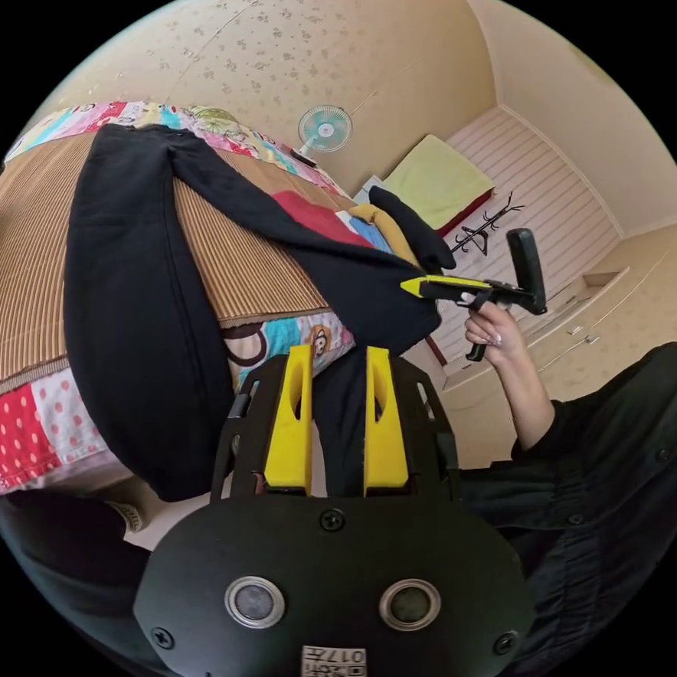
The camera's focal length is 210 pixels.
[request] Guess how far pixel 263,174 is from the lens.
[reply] roughly 0.740m
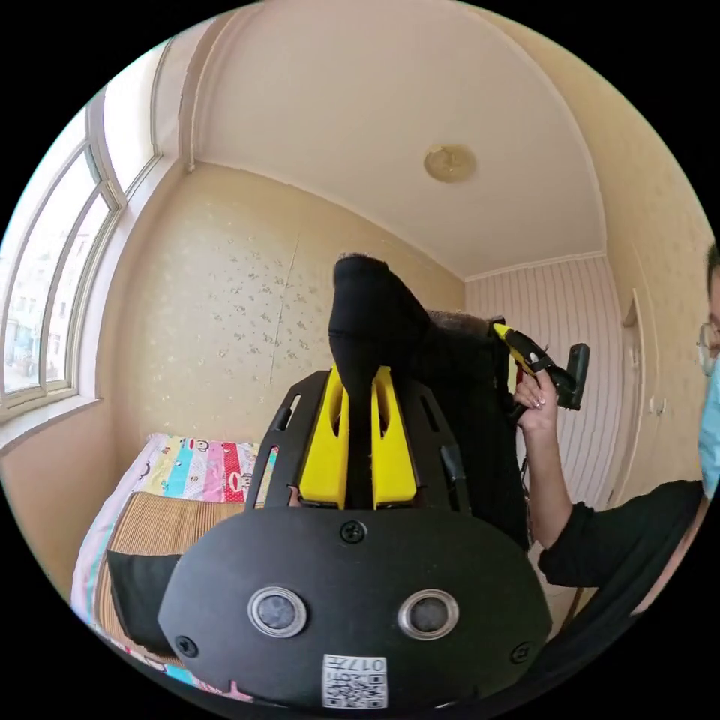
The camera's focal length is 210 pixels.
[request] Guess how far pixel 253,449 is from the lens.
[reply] roughly 1.564m
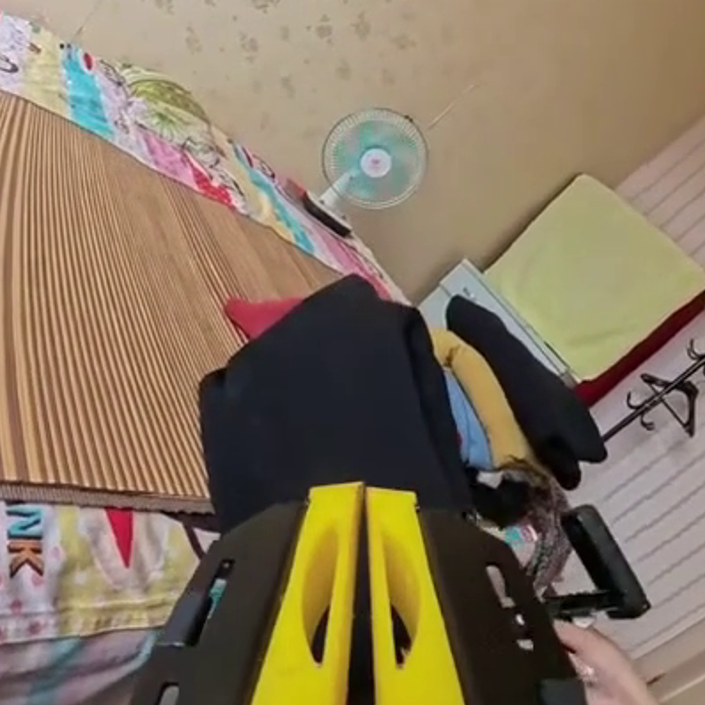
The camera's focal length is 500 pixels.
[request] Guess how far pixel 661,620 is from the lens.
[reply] roughly 2.189m
